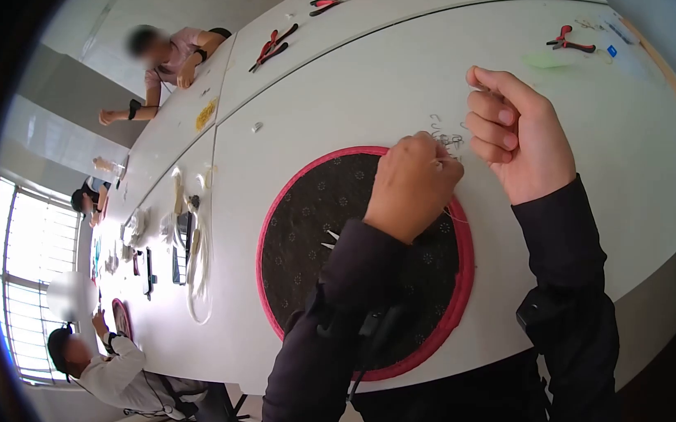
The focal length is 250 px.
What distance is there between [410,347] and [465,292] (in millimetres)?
87

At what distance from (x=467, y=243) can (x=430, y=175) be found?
99 mm

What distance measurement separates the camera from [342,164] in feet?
1.12

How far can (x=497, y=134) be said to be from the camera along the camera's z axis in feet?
0.52

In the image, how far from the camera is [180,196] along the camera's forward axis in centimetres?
55.5

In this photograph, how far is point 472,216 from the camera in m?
0.25

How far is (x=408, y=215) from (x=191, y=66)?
1.08m

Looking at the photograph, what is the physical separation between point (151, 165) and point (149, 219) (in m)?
0.23

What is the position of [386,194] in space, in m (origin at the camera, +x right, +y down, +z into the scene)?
(0.040, -0.014, 0.208)

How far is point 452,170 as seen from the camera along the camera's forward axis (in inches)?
8.75

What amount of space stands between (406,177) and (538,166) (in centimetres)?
10.8

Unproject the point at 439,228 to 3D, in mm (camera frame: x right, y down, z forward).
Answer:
(112, 19, 262)

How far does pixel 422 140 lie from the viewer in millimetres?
221

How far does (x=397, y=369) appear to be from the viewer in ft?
0.78

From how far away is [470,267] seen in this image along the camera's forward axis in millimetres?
239

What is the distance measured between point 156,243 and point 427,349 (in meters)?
0.75

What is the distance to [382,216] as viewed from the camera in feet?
0.65

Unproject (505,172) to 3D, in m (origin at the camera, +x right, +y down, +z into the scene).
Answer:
(0.132, -0.033, 0.167)
